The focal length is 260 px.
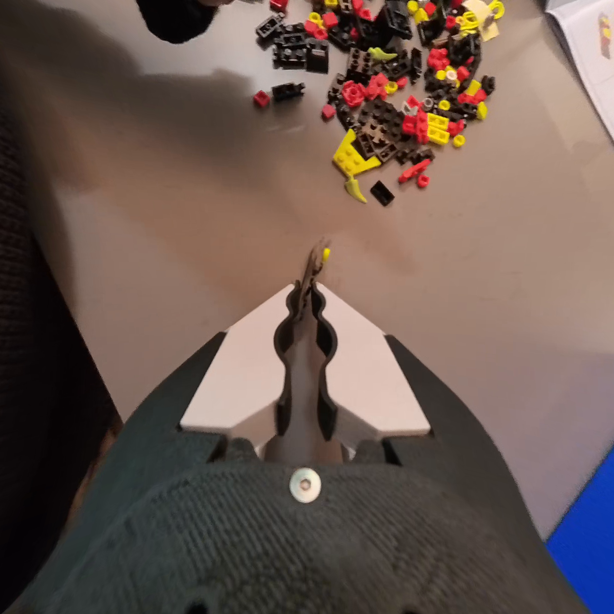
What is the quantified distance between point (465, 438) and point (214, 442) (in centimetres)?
6.0

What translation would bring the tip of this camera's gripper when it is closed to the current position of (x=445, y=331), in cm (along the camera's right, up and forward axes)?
(9.6, -3.1, 2.5)

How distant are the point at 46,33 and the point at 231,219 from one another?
151 mm

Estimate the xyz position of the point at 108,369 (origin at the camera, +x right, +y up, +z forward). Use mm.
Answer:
(-111, -35, 145)

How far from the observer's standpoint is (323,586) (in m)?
0.039

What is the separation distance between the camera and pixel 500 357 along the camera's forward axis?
18.2cm

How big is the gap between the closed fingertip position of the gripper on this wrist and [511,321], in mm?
153

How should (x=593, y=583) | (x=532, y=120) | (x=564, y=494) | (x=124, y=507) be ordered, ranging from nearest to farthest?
(x=124, y=507) → (x=593, y=583) → (x=564, y=494) → (x=532, y=120)

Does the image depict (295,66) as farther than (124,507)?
Yes

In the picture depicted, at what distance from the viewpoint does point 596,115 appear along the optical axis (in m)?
0.212

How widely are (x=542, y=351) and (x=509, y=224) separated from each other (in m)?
0.096

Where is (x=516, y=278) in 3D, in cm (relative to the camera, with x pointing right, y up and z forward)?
(15.4, 2.1, 18.9)

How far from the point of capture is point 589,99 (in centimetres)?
21.2

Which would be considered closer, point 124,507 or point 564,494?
point 124,507

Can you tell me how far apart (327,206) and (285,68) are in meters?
0.098

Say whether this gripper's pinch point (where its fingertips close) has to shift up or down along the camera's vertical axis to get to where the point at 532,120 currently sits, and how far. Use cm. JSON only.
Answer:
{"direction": "up", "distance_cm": 13.2}

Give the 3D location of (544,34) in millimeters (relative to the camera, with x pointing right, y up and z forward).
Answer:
(193, 222, 209)

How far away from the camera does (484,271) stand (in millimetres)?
186

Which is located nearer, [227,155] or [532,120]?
[227,155]

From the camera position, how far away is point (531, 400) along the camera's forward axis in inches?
7.20

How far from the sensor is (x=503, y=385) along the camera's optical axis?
18.1 centimetres

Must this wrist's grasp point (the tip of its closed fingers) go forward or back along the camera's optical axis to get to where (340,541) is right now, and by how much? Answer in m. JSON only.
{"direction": "back", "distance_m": 0.110}

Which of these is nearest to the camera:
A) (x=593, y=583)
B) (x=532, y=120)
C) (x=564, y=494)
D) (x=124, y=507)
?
(x=124, y=507)

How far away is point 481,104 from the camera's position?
0.190 meters

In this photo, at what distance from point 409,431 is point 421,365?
0.025 meters

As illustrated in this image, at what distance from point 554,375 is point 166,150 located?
30.6 centimetres

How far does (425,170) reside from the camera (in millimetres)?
185
